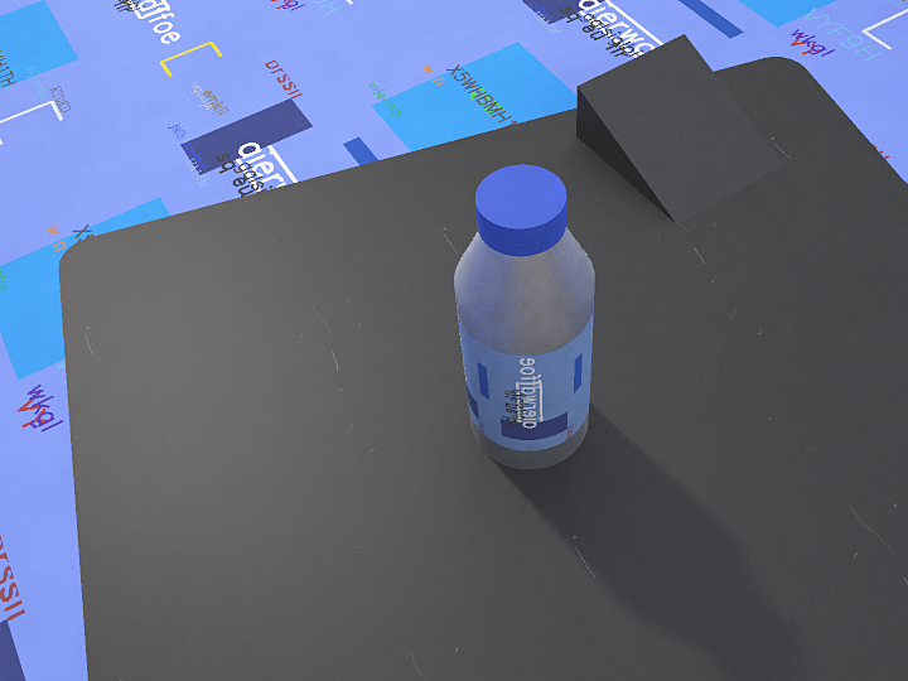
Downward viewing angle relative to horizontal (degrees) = 52
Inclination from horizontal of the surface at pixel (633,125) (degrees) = 22
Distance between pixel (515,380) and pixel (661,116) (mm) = 215
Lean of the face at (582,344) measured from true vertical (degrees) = 0
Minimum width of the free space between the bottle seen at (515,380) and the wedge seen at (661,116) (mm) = 110
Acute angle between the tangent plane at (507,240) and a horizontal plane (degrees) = 90
